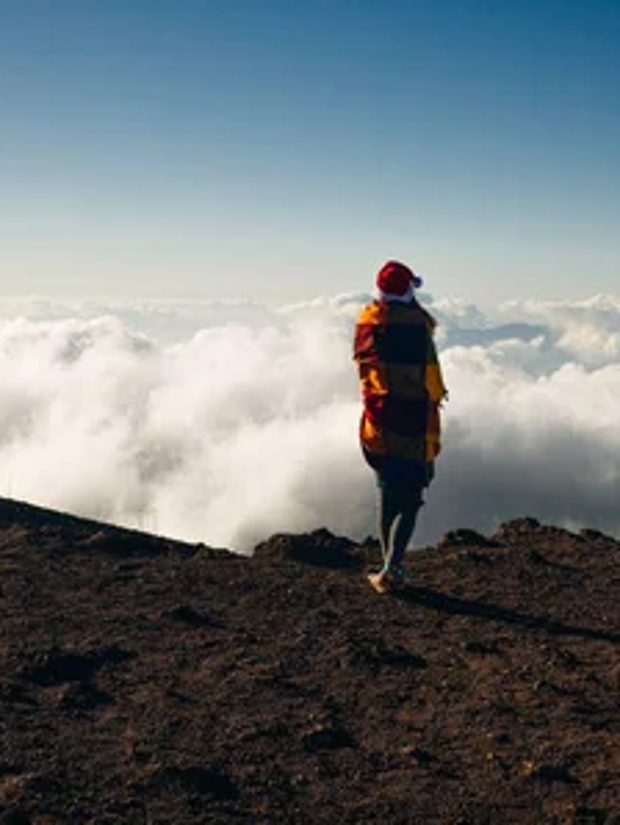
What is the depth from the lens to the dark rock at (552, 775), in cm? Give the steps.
Edge pixels: (521, 772), (574, 775)
True size across the view: about 27.1 cm
Size in the image = sqrt((574 - 521)^2 + (775 - 772)^2) = 53 px
Focal length: about 860 px
Distance from the camera = focal length * true size / size in the image = 860 * 27.1 / 53 = 439.7 cm
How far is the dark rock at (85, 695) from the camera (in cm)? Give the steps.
Edge pixels: (56, 695), (108, 695)
True size across the view: about 30.9 cm
Size in the image = 108 - 56 = 52 px
Distance from the camera = focal length * true size / size in the image = 860 * 30.9 / 52 = 511.0 cm
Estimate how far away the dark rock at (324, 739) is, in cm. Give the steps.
Edge pixels: (300, 741), (353, 737)
True size across the view: about 29.4 cm
Size in the image = sqrt((353 - 300)^2 + (741 - 737)^2) = 53 px
Distance from the camera = focal length * true size / size in the image = 860 * 29.4 / 53 = 477.1 cm
